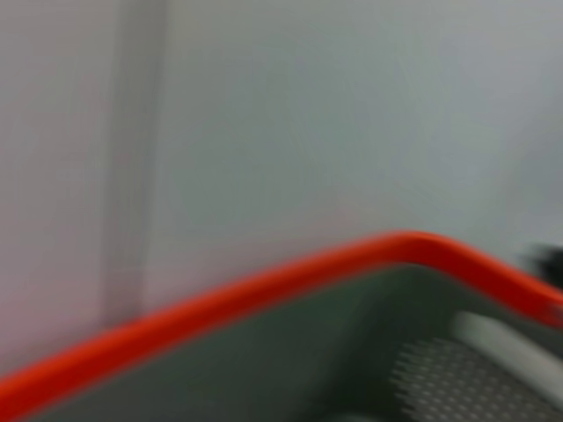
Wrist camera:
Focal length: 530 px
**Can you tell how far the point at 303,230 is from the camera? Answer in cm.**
40.5 cm

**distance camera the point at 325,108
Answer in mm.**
351 mm

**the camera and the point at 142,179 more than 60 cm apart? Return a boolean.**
False

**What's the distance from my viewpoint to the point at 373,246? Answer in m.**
0.403 m

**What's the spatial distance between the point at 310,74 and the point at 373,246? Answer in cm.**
14.4 cm

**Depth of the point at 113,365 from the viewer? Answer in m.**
0.304 m

